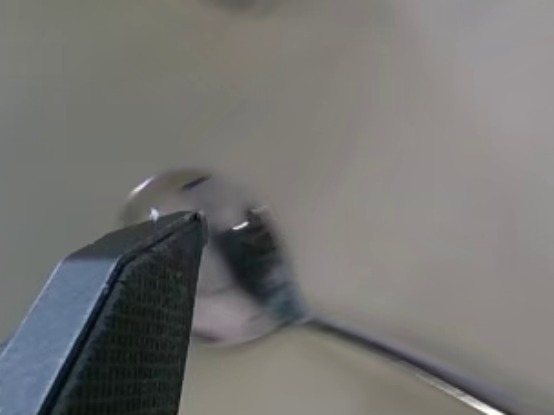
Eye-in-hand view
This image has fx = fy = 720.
Comparing how far the point at <361, 313> and the point at <518, 11> are from the camera, the farther is the point at <518, 11>.
Between the point at <93, 315> and the point at <361, 313>, the distance is 0.129 m.
Looking through the camera, the point at <93, 315> is about 0.071 m away.
Of the point at <143, 403> and the point at <188, 159>, the shallower in depth is the point at <143, 403>.
